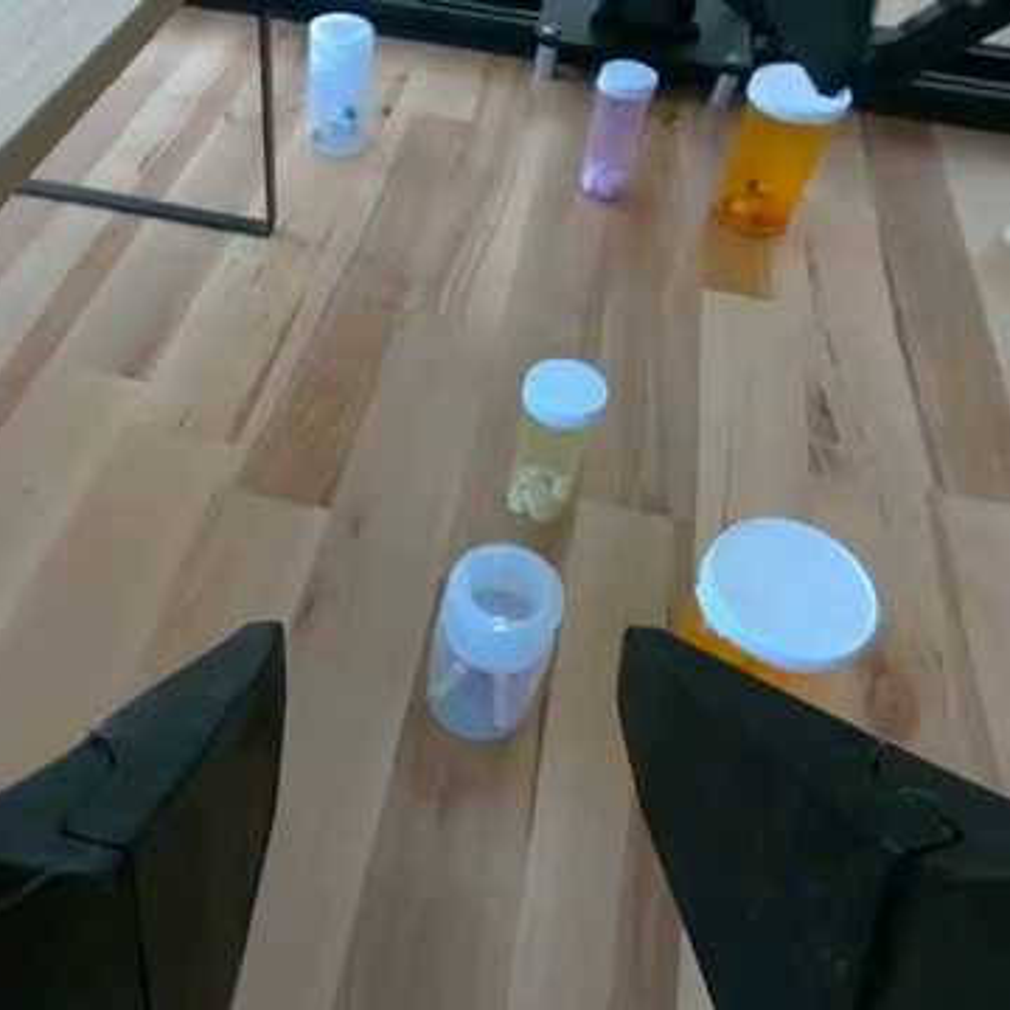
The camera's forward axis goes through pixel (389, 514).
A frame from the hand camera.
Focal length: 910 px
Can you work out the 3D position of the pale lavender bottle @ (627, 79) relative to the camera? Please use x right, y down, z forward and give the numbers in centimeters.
(11.3, -20.5, 42.8)

